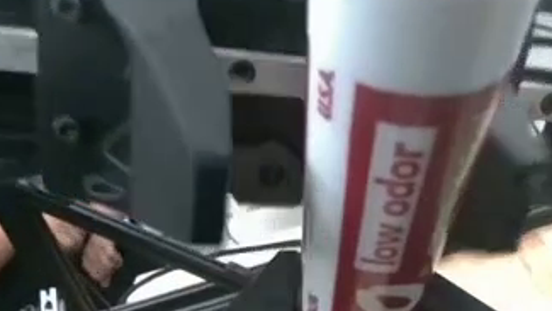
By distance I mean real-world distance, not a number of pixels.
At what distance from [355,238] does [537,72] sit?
11.1 centimetres

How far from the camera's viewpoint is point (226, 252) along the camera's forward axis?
2.529 ft

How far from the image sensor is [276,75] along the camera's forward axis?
135mm

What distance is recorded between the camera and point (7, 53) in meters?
0.127

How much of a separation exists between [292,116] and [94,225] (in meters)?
0.514

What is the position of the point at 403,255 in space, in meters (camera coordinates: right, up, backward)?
(0.016, -0.012, -0.067)

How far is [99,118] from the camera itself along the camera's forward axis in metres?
0.119

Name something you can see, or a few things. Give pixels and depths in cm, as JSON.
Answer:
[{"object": "white marker", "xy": [398, 172], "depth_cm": 5.7}]

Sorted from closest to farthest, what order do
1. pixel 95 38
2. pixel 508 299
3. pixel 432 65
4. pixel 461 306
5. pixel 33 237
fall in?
pixel 432 65, pixel 461 306, pixel 95 38, pixel 508 299, pixel 33 237

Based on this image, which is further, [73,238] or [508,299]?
[73,238]

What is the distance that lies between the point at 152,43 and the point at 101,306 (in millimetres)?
671

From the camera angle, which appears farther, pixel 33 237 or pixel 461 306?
pixel 33 237

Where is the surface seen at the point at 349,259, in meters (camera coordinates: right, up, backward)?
(0.009, -0.013, -0.069)

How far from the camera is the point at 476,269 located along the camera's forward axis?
567 millimetres

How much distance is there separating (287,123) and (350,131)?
0.090 m

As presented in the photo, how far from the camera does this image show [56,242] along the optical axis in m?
0.625

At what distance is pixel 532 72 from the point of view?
0.151m

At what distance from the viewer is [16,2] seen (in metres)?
0.130
